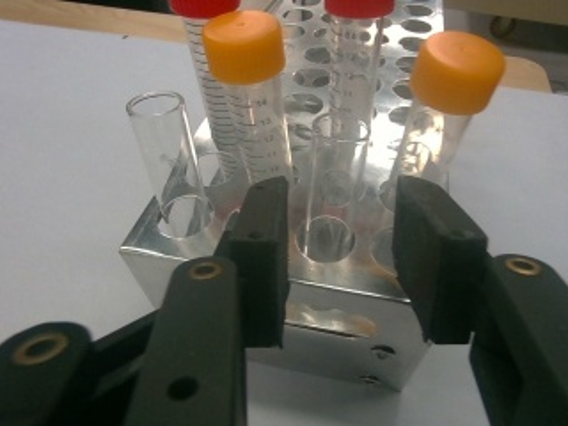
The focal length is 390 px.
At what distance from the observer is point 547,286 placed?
6.2cm

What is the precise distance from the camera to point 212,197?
133mm

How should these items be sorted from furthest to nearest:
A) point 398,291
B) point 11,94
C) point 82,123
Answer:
point 11,94
point 82,123
point 398,291

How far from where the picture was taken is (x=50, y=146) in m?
0.273

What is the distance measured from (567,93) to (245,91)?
1872 millimetres

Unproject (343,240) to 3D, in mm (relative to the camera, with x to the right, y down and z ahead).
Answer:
(19, 9, 120)

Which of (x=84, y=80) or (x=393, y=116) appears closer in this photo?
(x=393, y=116)

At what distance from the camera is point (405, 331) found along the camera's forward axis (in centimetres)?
11.9

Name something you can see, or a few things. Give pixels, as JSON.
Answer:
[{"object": "uncapped clear tube", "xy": [329, 181]}]

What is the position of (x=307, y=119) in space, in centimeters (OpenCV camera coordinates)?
(1.0, -3.9, 16.2)

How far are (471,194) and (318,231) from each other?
0.157 m

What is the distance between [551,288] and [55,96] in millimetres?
351

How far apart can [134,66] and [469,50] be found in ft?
1.041

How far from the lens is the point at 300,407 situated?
0.157m

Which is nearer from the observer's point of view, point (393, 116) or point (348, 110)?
point (348, 110)

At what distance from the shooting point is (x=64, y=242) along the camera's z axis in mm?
219

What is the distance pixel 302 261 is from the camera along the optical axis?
0.383 feet

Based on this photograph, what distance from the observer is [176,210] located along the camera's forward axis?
0.414 ft
